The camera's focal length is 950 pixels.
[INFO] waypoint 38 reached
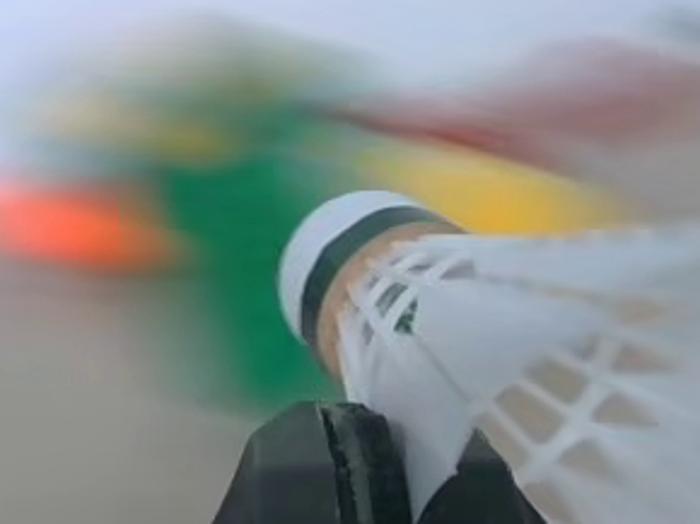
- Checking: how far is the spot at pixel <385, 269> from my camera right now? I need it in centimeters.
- 10.6 centimetres
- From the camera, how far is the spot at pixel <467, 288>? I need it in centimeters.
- 9.6 centimetres
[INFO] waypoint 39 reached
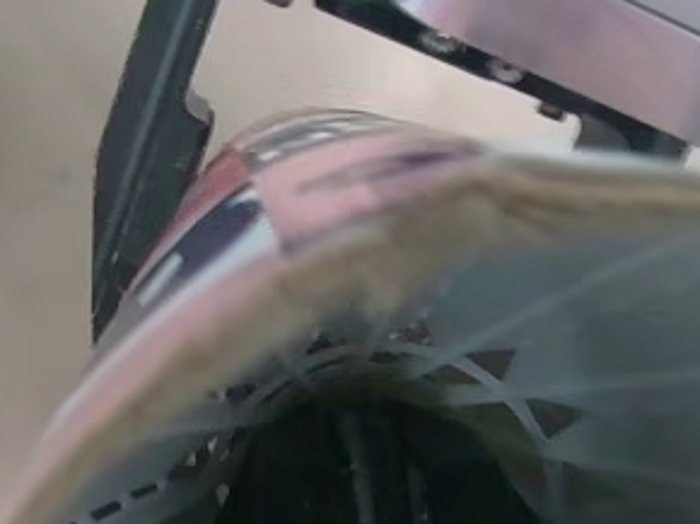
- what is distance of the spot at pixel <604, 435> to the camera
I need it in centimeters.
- 9.4 centimetres
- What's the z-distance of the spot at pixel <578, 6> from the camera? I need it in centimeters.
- 7.8 centimetres
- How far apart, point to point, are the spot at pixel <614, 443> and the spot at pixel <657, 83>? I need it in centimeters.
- 3.5 centimetres
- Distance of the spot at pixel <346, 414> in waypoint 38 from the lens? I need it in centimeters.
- 8.1 centimetres
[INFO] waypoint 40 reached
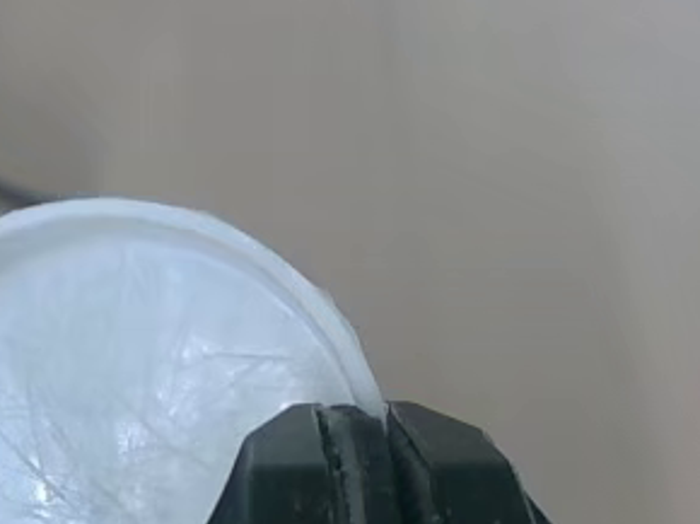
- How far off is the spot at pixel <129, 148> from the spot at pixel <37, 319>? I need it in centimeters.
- 27.2 centimetres
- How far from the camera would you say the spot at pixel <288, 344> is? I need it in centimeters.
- 10.8 centimetres
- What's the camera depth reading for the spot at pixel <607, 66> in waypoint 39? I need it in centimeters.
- 8.2 centimetres
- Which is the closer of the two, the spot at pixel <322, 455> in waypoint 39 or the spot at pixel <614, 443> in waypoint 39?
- The spot at pixel <322, 455> in waypoint 39
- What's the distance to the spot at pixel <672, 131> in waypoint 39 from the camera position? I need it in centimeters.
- 8.3 centimetres
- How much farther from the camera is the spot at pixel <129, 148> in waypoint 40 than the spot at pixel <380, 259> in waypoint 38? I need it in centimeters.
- 26.5 centimetres
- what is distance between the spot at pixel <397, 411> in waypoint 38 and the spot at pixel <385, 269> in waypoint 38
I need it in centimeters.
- 2.6 centimetres
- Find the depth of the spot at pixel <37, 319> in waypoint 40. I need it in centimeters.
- 11.2 centimetres
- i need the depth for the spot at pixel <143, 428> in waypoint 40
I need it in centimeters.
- 10.9 centimetres
